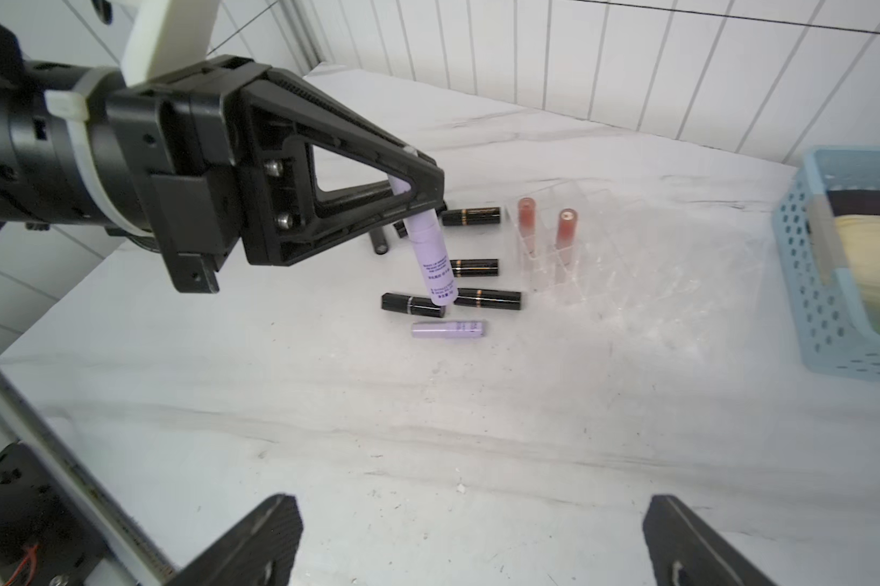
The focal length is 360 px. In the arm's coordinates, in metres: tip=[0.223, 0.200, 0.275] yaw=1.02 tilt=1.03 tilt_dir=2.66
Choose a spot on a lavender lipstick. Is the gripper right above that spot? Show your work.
Lavender lipstick: pixel (430, 260)
Going straight down, the gripper lands at: (507, 541)
Offset right in the picture: about -0.036 m
Offset up in the picture: about 0.137 m
Picture right, in the arm's axes = (cos(yaw), sin(yaw)) = (cos(1.02), sin(1.02)) = (0.523, 0.852)
Picture up, in the arm's axes = (-sin(yaw), cos(yaw)) = (-0.852, 0.523)
Move = offset right * picture right + offset up * picture up = -0.036 * (0.523, 0.852) + 0.137 * (-0.852, 0.523) = (-0.136, 0.041) m
Goal = tip + move = (0.223, 0.200) + (-0.136, 0.041) = (0.087, 0.241) m
Distance to move = sqrt((-0.136)^2 + 0.041^2) = 0.142 m
Lined up (within 0.02 m)? 0.142 >= 0.02, so no
